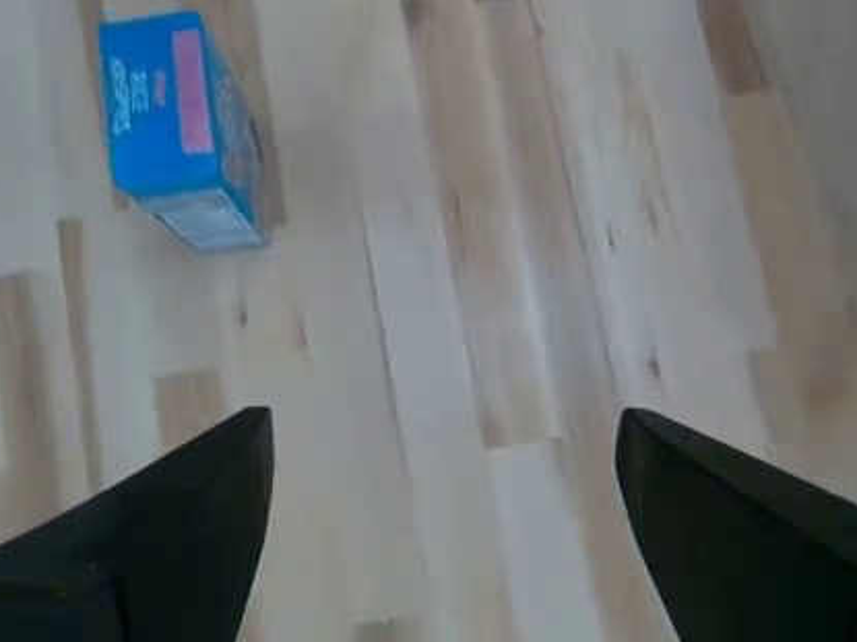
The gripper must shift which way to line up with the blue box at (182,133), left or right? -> left
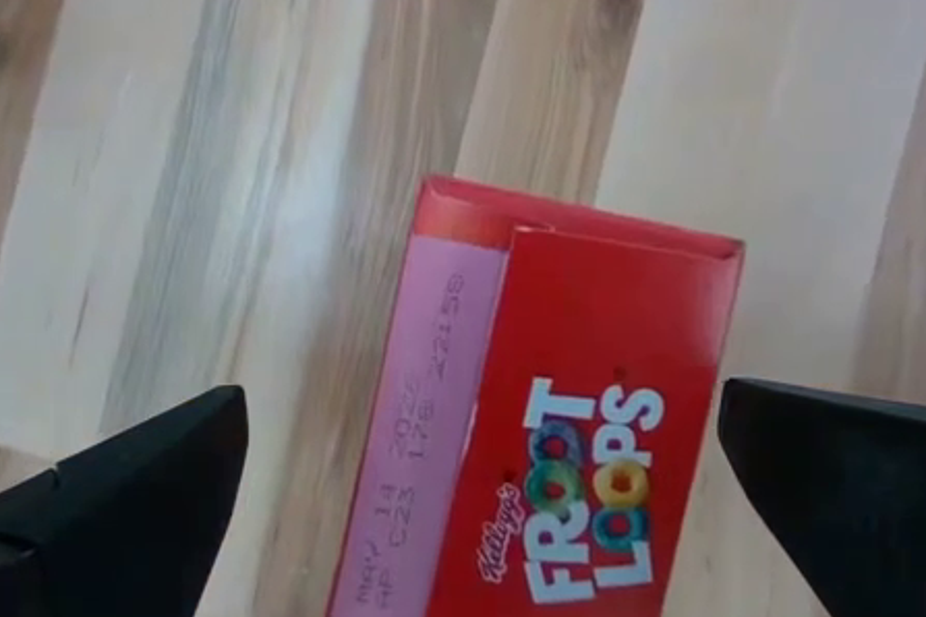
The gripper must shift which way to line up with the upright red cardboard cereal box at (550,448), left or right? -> right
